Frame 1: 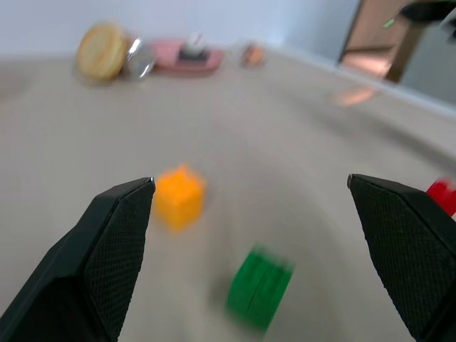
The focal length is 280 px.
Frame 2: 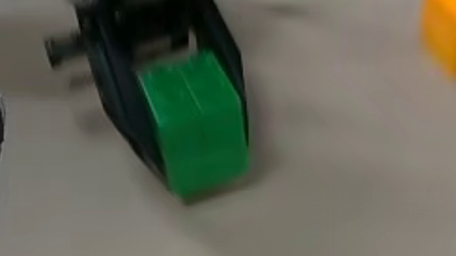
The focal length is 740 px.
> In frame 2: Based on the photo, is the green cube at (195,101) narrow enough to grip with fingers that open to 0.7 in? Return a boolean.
false
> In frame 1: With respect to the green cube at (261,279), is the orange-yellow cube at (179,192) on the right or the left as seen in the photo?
left
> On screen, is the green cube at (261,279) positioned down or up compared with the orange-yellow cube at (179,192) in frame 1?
down
